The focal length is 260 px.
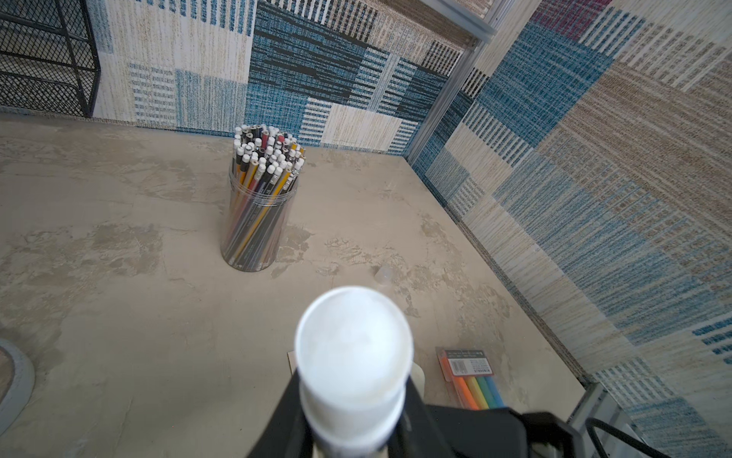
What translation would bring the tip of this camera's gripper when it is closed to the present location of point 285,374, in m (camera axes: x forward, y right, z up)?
(0.224, -0.081, -0.126)

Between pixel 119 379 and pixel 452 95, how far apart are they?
90.5 cm

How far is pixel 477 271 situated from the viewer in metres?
0.625

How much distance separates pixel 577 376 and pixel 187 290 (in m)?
0.769

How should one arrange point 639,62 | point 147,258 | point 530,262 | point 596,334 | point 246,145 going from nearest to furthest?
point 246,145
point 147,258
point 639,62
point 596,334
point 530,262

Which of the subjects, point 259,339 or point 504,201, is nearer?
point 259,339

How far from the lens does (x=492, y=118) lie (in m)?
0.692

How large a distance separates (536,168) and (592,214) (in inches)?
5.62

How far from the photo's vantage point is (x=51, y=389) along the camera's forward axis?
0.770ft

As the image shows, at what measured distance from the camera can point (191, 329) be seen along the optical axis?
0.309 meters

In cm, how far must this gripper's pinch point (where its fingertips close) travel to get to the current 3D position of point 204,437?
26.3

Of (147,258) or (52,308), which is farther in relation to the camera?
(147,258)

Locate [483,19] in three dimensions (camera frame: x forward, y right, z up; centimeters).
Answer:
(66.2, 34.5, 48.7)

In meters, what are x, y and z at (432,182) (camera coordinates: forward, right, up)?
(0.868, 0.276, 0.123)

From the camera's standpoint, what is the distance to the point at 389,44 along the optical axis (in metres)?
0.624

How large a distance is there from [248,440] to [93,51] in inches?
21.66

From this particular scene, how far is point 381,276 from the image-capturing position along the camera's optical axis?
1.553ft

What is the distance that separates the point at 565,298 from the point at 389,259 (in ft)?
1.389

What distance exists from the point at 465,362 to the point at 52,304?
21.37 inches

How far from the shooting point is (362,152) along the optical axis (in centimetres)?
79.4

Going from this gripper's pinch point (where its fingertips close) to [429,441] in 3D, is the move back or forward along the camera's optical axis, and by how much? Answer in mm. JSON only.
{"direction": "back", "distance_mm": 33}

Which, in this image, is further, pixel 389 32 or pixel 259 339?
pixel 389 32

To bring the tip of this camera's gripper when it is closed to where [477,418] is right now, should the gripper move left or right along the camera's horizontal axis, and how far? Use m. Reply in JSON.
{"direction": "right", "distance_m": 0.055}

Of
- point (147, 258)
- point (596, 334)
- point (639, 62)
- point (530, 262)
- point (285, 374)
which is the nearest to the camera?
point (285, 374)

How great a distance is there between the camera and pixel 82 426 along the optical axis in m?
0.228

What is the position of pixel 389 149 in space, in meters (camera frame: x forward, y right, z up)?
(0.863, 0.128, 0.226)

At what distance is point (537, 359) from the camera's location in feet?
1.685
